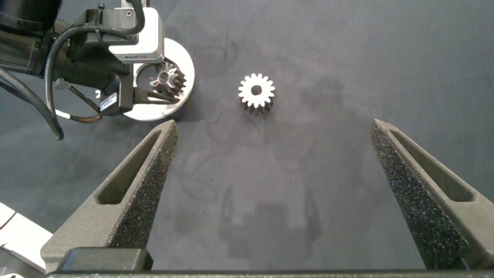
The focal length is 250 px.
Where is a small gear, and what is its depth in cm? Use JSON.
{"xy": [256, 95], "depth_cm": 35.9}
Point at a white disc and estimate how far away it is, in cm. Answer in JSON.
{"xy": [144, 112], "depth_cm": 37.1}
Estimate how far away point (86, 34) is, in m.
0.23
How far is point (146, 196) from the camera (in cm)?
8.8
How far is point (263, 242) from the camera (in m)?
0.33
